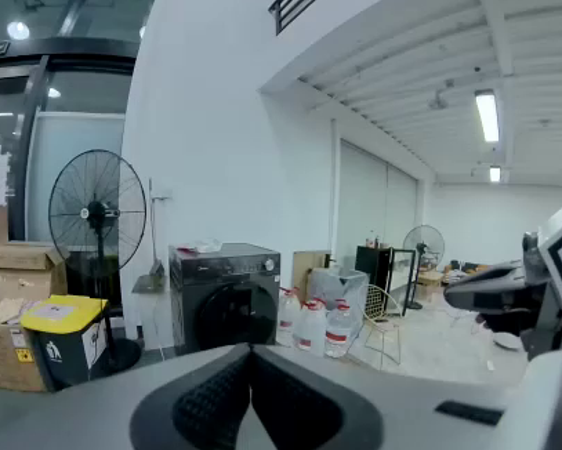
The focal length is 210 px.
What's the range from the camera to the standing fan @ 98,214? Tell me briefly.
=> It's about 0.98 metres away.
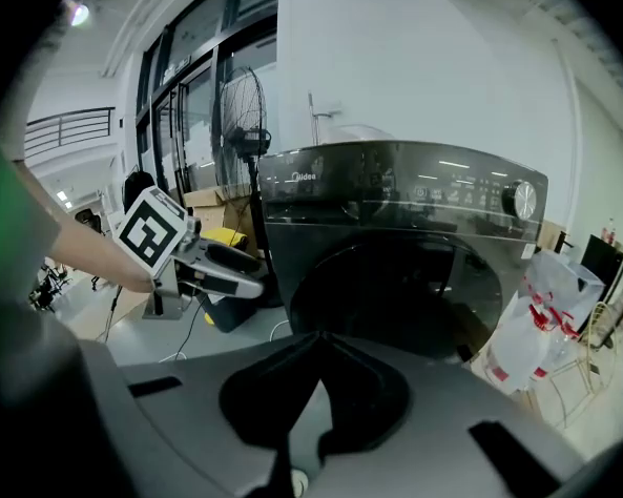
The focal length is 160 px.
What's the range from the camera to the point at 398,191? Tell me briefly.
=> It's about 0.21 metres away.
